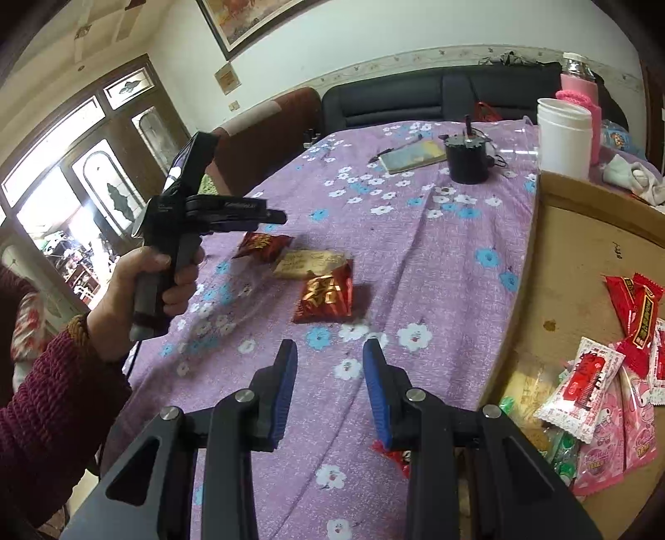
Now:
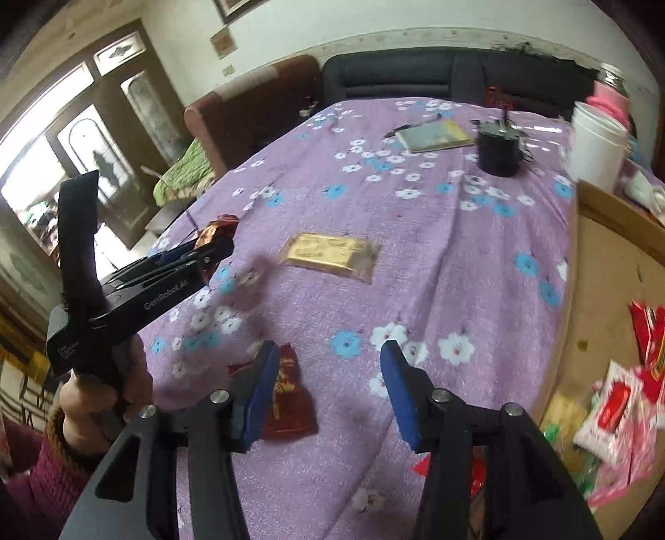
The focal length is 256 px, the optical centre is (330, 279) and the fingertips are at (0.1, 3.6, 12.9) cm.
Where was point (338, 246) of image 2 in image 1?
[317, 258]
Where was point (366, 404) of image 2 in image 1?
[331, 387]
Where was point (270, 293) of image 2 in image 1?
[261, 301]
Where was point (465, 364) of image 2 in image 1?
[423, 350]
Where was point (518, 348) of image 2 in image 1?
[477, 332]
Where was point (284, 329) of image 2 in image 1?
[269, 329]
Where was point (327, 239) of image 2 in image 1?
[309, 253]
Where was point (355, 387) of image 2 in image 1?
[324, 372]
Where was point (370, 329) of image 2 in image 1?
[339, 324]
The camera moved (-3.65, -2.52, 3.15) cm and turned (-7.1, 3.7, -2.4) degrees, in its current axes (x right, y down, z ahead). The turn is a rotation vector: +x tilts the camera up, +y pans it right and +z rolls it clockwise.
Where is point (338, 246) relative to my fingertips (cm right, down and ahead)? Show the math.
In image 1: (317, 258)
Lens distortion: small
Without the rotation = (317, 258) rotated by (7.1, -3.7, 2.4) degrees = (302, 224)
Parallax in x = 302 − 338 = -36 px
Pixels from centre = 302 − 330 = -28 px
Depth = (focal length × move right − pixels from centre × move ahead) ÷ parallax = (256 × (-3.65) − (-28) × 3.15) ÷ (-36) = (-934.4 − (-88.2)) ÷ (-36) = -846.2 ÷ (-36) = 23.5 cm
Right of the camera = (x − centre x) × depth ÷ focal length = (338 − 330) × 23.5 ÷ 256 = 0.7 cm
Down from the camera = (y − centre y) × depth ÷ focal length = (246 − 279) × 23.5 ÷ 256 = -3.0 cm
From the fingertips = (right, down, depth) − fingertips = (0.7, -3.0, 23.5) − (0.1, 3.6, 12.9) = (0.6, -6.6, 10.6) cm
If I closed now, would that point be between the fingertips? no
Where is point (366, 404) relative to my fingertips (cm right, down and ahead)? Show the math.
In image 1: (331, 387)
Lens distortion: small
Without the rotation = (331, 387) rotated by (7.1, -3.7, 2.4) degrees = (311, 351)
Parallax in x = 311 − 366 = -55 px
Pixels from centre = 311 − 330 = -19 px
Depth = (focal length × move right − pixels from centre × move ahead) ÷ parallax = (256 × (-3.65) − (-19) × 3.15) ÷ (-55) = (-934.4 − (-59.85)) ÷ (-55) = -874.55 ÷ (-55) = 15.9 cm
Right of the camera ≈ 2.4 cm
Down from the camera ≈ 8.6 cm
From the fingertips = (right, down, depth) − fingertips = (2.4, 8.6, 15.9) − (0.1, 3.6, 12.9) = (2.3, 5.0, 3.0) cm
If I closed now, would that point be between the fingertips? no
